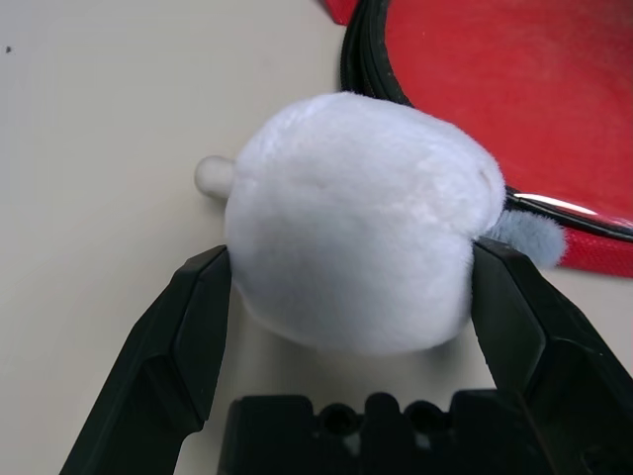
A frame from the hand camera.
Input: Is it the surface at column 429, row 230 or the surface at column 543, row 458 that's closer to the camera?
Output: the surface at column 543, row 458
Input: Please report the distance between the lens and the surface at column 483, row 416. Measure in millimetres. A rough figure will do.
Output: approximately 62 millimetres
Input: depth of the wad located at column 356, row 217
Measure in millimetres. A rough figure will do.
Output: approximately 98 millimetres
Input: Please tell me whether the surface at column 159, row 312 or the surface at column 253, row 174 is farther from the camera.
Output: the surface at column 253, row 174
